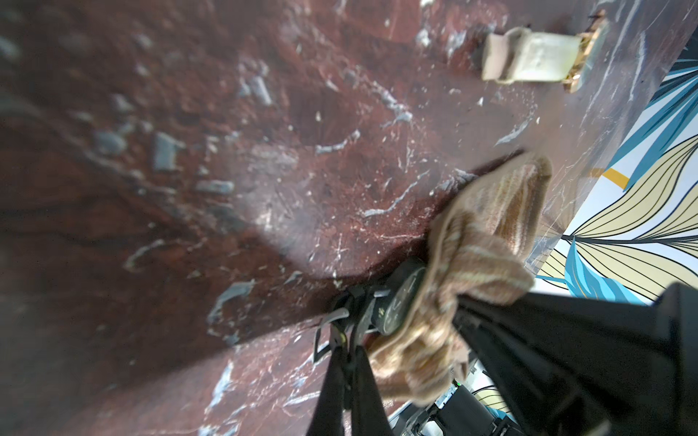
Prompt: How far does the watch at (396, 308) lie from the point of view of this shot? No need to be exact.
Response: 5in.

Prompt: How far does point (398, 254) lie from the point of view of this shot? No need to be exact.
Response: 5in.

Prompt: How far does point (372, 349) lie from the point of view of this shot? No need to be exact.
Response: 5in.

